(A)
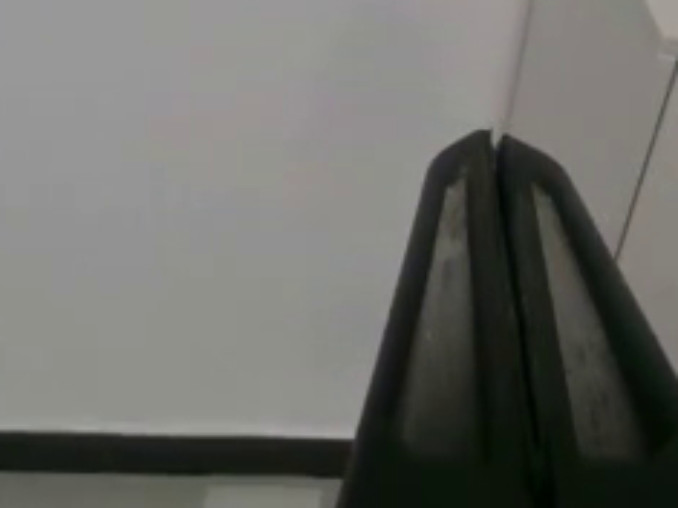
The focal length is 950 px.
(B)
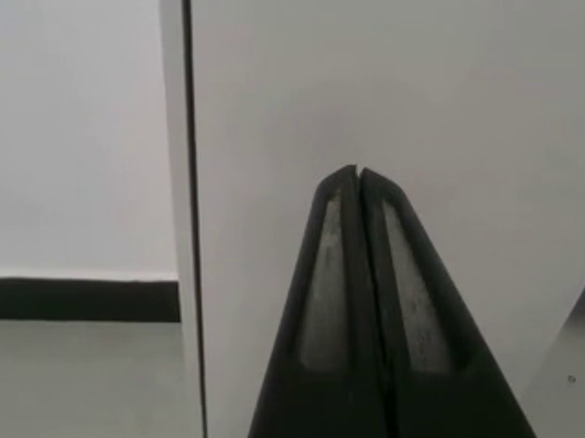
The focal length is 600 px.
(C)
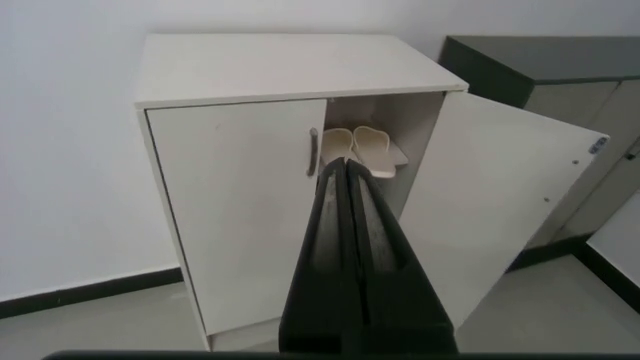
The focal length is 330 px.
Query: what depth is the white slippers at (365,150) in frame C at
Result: About 71.4 cm
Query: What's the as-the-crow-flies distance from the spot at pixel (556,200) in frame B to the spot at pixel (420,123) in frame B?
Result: About 9.9 cm
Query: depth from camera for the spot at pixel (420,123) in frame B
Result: About 27.9 cm
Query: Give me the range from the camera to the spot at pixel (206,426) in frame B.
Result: About 44.2 cm
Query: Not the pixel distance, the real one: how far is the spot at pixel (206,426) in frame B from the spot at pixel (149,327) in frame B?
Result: About 35.5 cm
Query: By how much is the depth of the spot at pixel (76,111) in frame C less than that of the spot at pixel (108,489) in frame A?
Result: 47.9 cm
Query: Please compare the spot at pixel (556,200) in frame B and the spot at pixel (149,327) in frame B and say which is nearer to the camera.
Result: The spot at pixel (556,200) in frame B
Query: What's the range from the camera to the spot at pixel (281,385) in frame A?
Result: About 104.2 cm
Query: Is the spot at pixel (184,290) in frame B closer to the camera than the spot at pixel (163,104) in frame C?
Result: Yes
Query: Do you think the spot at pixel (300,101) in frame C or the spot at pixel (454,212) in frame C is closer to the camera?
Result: The spot at pixel (300,101) in frame C
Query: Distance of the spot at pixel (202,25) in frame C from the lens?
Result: About 62.1 cm
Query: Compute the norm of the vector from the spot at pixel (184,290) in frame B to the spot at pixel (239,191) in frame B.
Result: About 7.6 cm
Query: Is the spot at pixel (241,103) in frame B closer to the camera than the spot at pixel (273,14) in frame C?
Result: Yes
